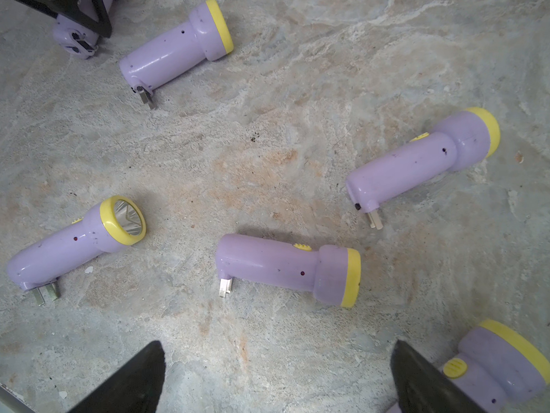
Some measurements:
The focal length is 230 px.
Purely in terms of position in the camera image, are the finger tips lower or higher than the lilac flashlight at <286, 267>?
lower
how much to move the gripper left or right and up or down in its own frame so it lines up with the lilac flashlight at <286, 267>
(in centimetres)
right by 0.9 cm and down by 3.2 cm
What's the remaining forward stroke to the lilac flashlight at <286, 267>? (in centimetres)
9.2 cm
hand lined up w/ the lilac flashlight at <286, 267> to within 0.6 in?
no
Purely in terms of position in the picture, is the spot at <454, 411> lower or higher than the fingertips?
lower
